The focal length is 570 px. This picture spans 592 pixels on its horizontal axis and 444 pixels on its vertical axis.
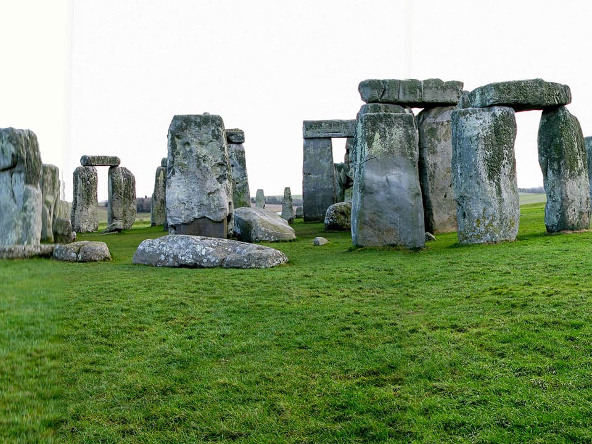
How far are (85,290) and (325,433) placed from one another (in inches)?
151

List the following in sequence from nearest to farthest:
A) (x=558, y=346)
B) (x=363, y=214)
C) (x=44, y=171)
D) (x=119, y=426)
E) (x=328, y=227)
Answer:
(x=119, y=426)
(x=558, y=346)
(x=363, y=214)
(x=44, y=171)
(x=328, y=227)

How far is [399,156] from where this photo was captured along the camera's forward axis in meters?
8.66

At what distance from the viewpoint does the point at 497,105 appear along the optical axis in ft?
28.6

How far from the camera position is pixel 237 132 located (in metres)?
17.7

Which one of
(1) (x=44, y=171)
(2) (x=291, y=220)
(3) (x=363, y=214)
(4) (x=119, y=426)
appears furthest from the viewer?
(2) (x=291, y=220)

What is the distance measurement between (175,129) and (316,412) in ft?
30.5

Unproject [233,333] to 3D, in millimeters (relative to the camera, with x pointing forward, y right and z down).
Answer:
(4085, -449, 802)

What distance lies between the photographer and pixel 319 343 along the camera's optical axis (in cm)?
382

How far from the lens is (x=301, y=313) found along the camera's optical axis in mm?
4623

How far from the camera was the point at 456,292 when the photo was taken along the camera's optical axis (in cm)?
524

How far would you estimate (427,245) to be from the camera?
363 inches

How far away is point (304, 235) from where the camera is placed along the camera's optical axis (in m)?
12.9

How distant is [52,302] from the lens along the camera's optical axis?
480 cm

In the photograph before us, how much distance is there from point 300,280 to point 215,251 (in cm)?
187

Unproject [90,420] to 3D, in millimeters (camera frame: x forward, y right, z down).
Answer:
(2654, -963, 930)

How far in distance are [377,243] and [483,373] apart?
5.50 metres

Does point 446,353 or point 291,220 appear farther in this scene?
point 291,220

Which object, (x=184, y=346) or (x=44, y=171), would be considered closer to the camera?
(x=184, y=346)

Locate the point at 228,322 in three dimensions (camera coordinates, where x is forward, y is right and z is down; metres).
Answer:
(4.40, -0.52, 0.78)

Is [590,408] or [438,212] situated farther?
[438,212]

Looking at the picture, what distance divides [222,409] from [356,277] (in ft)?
12.0

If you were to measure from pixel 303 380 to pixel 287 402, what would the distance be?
297mm
